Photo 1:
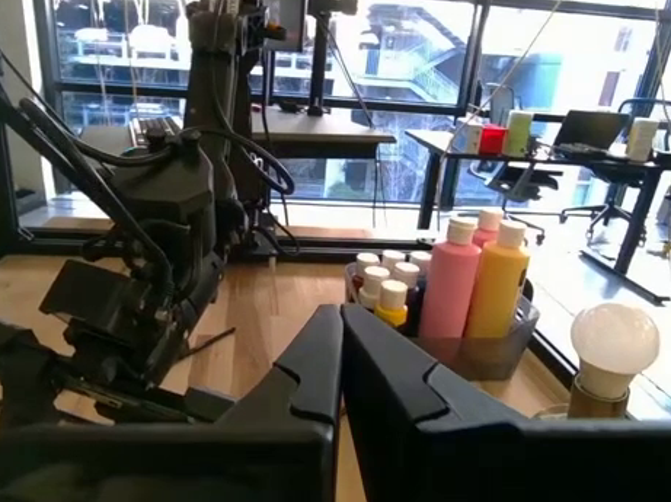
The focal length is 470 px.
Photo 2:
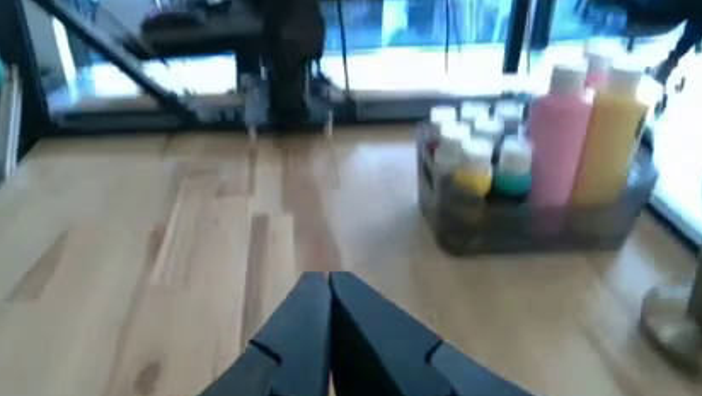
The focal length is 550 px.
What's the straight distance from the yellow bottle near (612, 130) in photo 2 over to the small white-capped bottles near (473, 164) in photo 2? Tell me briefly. Best guess: 121 millimeters.
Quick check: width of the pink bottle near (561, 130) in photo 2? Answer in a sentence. My estimate is 46 millimeters.
